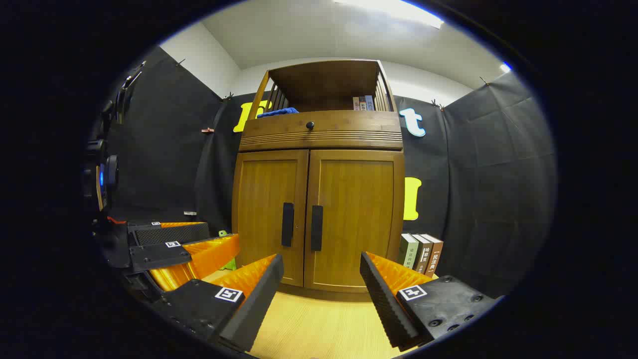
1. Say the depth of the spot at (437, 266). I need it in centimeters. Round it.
83
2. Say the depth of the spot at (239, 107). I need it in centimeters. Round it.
102
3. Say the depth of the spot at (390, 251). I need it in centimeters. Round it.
39
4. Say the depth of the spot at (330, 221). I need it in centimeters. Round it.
44
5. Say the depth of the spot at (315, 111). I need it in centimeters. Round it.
50
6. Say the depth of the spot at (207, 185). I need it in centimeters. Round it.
94
